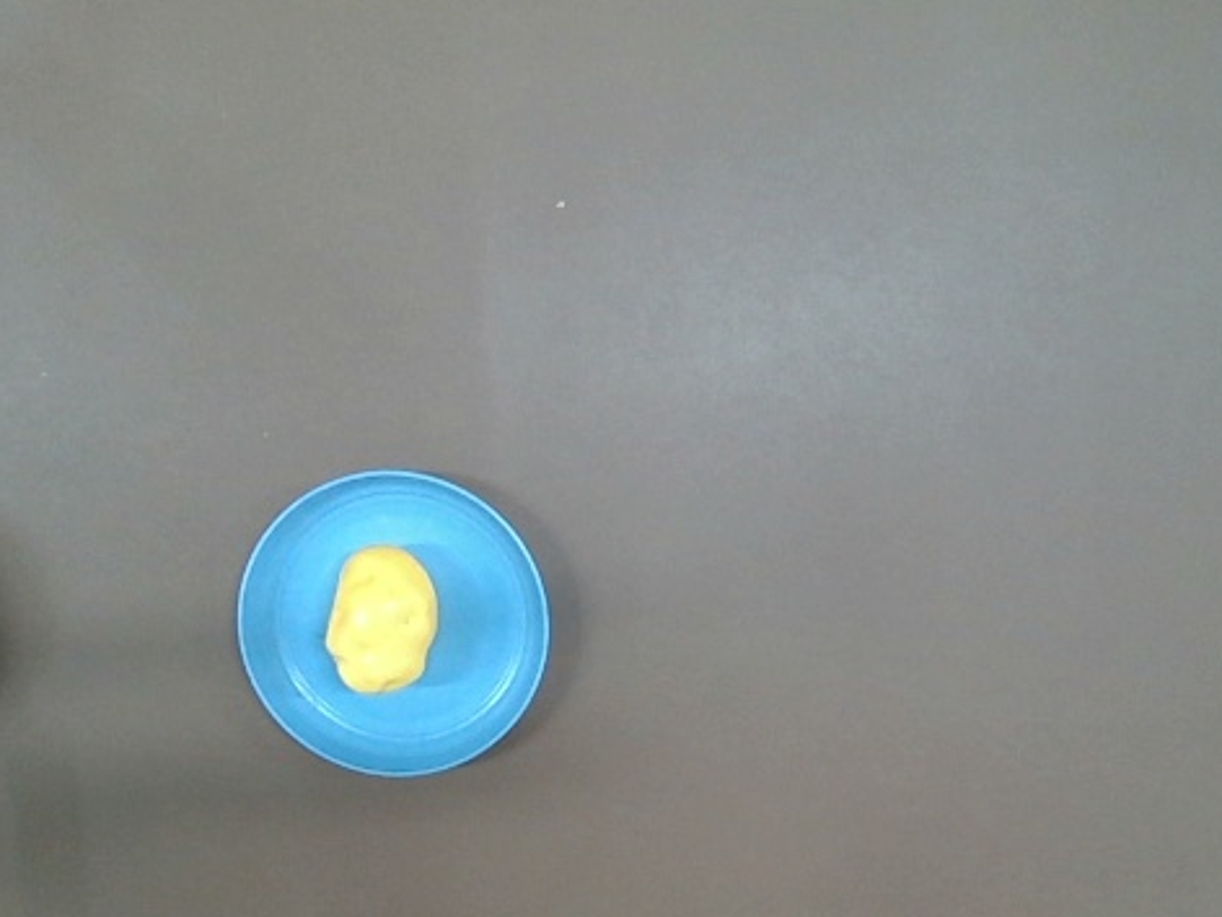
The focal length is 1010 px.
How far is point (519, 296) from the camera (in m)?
0.63
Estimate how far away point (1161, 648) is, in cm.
67.6
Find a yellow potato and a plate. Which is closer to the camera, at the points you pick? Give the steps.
Yellow potato: pixel (384, 615), depth ≈ 60.2 cm
Plate: pixel (441, 721), depth ≈ 66.7 cm
Depths: 60.2 < 66.7
Closer to the camera: yellow potato
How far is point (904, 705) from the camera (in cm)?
68.2
